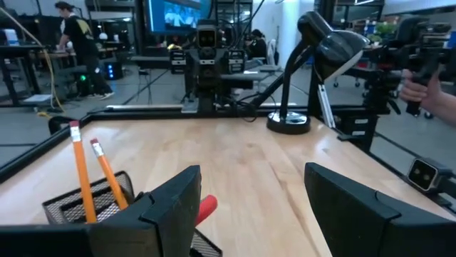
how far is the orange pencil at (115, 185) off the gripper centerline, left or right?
left: 121 millimetres

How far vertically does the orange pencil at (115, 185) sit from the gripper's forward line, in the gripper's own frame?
down: 70 millimetres

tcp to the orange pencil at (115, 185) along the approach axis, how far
approx. 93 millimetres

